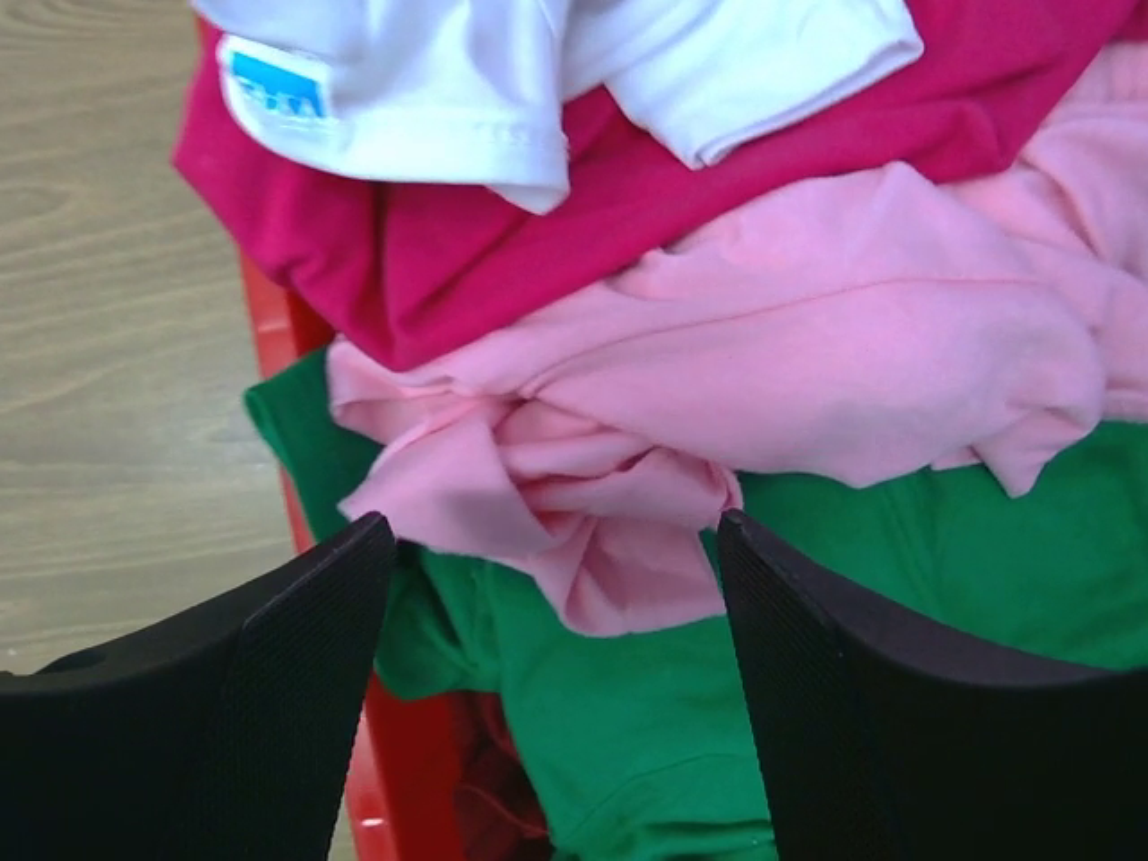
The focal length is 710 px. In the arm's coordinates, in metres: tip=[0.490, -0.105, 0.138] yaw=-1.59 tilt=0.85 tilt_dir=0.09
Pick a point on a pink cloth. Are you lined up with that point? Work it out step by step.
Pink cloth: at (879, 323)
Going straight down, the gripper lands at: (563, 514)
Offset right in the image ≈ 0.070 m
Offset up in the image ≈ 0.042 m
Image right, in the arm's axes = (cos(yaw), sin(yaw)) = (cos(-1.59), sin(-1.59)) = (-0.019, -1.000)
Image up, in the arm's axes = (-sin(yaw), cos(yaw)) = (1.000, -0.019)
Move = offset right × image right + offset up × image up = 0.070 × (-0.019, -1.000) + 0.042 × (1.000, -0.019) = (0.041, -0.071) m
New position = tip + move = (0.490, -0.105) + (0.041, -0.071) = (0.531, -0.176) m
Length of the move = √(0.041² + (-0.071)²) = 0.082 m
Lined up (within 0.02 m)? 0.082 ≥ 0.02, so no
